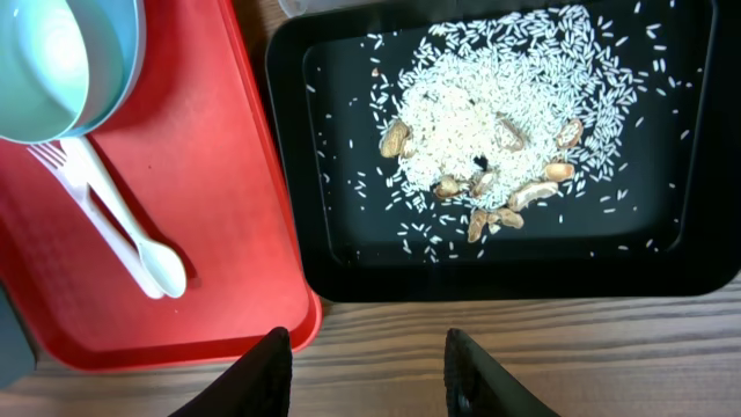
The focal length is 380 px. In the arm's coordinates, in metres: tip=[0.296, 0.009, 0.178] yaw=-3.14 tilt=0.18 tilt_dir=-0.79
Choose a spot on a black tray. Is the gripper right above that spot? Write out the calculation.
Black tray: at (538, 264)
Going straight down, the gripper lands at: (400, 180)
Gap right in the picture ~ 0.102 m
Gap up in the picture ~ -0.058 m
Picture right, in the arm's axes = (cos(yaw), sin(yaw)) = (cos(-3.14), sin(-3.14)) = (-1.000, -0.002)
Picture up, in the arm's axes = (-sin(yaw), cos(yaw)) = (0.002, -1.000)
Move = gap right * picture right + gap up * picture up = 0.102 * (-1.000, -0.002) + (-0.058) * (0.002, -1.000) = (-0.102, 0.058) m
Goal = tip + move = (0.296, 0.009) + (-0.102, 0.058) = (0.194, 0.067) m
Distance to move = sqrt((-0.102)**2 + 0.058**2) = 0.117 m
Lined up (within 0.02 m)? 0.117 >= 0.02, so no
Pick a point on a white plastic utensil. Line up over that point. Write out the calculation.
White plastic utensil: at (52, 158)
Going straight down, the gripper lands at: (400, 180)
Gap right in the picture ~ -0.284 m
Gap up in the picture ~ 0.008 m
Picture right, in the arm's axes = (cos(yaw), sin(yaw)) = (cos(-3.14), sin(-3.14)) = (-1.000, -0.002)
Picture up, in the arm's axes = (-sin(yaw), cos(yaw)) = (0.002, -1.000)
Move = gap right * picture right + gap up * picture up = -0.284 * (-1.000, -0.002) + 0.008 * (0.002, -1.000) = (0.284, -0.007) m
Goal = tip + move = (0.296, 0.009) + (0.284, -0.007) = (0.580, 0.002) m
Distance to move = sqrt(0.284**2 + (-0.007)**2) = 0.284 m
Already lined up (within 0.02 m)? 0.284 >= 0.02, so no
